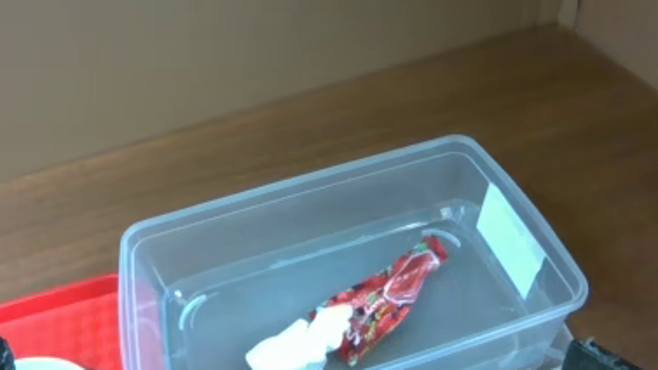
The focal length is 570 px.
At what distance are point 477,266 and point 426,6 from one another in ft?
1.176

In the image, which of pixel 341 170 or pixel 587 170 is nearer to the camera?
pixel 341 170

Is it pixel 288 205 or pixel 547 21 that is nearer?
pixel 288 205

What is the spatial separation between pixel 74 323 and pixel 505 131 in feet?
1.638

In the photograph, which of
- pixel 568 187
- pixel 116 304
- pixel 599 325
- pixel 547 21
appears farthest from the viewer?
pixel 547 21

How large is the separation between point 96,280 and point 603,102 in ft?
1.957

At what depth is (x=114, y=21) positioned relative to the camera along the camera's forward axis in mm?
587

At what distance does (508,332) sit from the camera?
0.382m

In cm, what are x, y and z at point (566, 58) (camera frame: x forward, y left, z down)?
(75.1, -30.7, -16.5)

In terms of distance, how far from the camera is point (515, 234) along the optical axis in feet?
1.533

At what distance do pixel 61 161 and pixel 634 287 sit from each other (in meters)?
0.628

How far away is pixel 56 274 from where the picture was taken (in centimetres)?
56.2

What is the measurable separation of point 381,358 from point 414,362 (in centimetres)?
11.2

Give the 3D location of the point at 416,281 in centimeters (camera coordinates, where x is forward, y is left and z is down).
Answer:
(50.5, -7.5, 8.4)

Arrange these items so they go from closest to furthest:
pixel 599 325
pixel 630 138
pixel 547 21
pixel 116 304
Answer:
pixel 599 325 → pixel 116 304 → pixel 630 138 → pixel 547 21

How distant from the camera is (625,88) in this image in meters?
0.702

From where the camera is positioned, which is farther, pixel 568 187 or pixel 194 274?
pixel 568 187

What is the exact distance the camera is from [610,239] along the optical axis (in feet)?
1.795

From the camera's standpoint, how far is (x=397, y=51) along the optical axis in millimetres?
755

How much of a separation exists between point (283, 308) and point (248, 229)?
0.078m

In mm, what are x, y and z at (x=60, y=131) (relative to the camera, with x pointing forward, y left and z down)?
(651, 321, -63)

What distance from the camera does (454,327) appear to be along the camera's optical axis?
49.0 centimetres

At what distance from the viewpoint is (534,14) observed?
799 millimetres
